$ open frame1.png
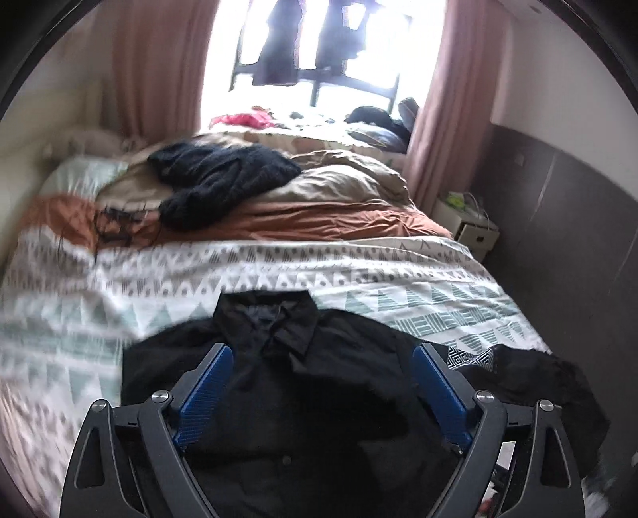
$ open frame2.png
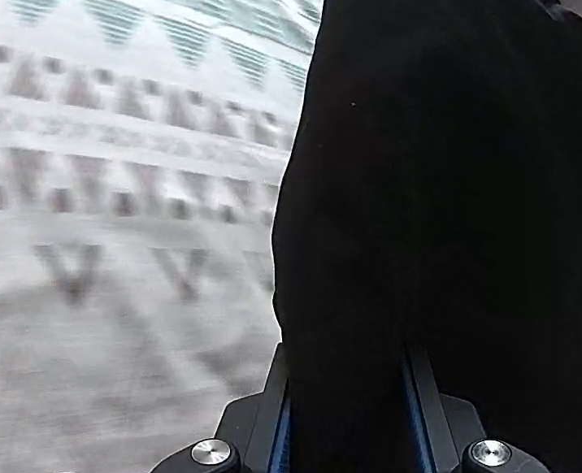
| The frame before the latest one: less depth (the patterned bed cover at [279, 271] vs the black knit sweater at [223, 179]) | patterned bed cover |
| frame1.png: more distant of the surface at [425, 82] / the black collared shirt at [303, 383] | surface at [425, 82] |
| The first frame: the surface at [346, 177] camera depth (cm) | 89 |
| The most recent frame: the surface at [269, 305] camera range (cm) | 37 |
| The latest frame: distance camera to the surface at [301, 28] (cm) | 60 |
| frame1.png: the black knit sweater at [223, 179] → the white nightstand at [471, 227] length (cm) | 134 |
